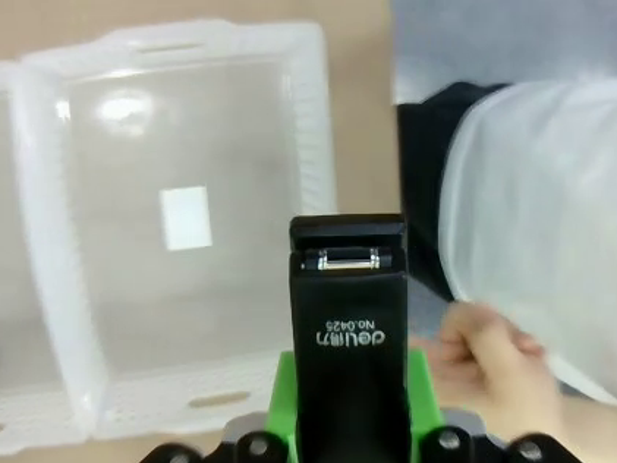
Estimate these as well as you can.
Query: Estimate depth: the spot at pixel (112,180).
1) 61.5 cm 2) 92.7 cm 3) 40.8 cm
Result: 3
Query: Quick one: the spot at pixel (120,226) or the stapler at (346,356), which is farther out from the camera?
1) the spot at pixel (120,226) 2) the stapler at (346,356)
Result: 1
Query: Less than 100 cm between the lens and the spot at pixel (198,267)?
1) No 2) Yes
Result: 2
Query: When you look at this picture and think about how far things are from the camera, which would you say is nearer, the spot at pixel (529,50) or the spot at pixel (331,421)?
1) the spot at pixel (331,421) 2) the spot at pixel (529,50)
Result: 1
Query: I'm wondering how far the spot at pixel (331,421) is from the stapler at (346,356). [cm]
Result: 1.8 cm
